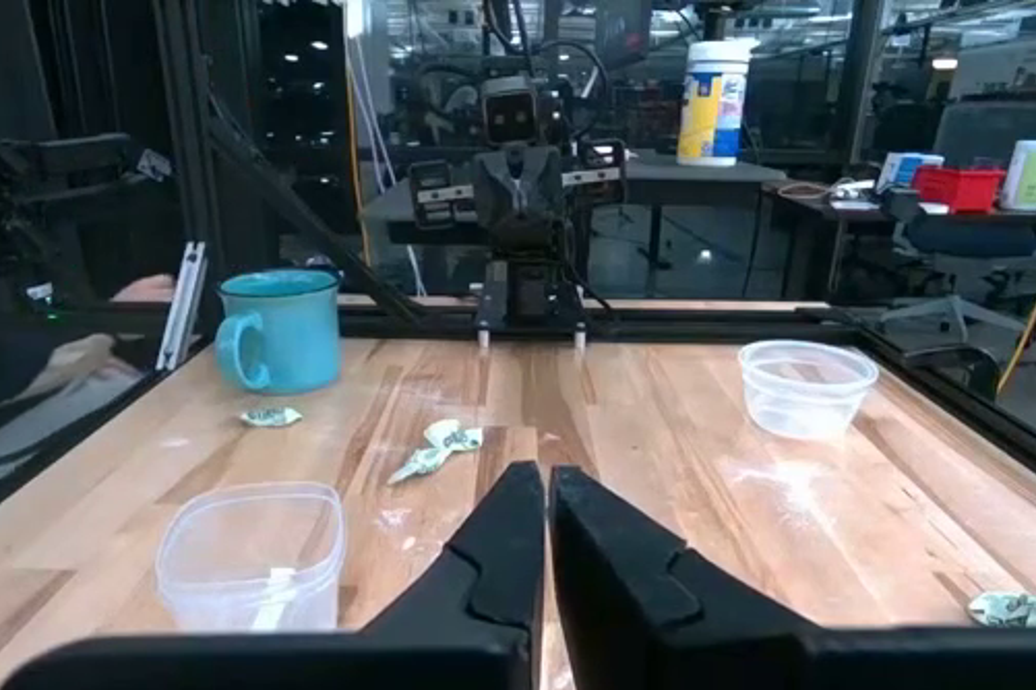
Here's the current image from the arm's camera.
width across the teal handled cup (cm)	11.0
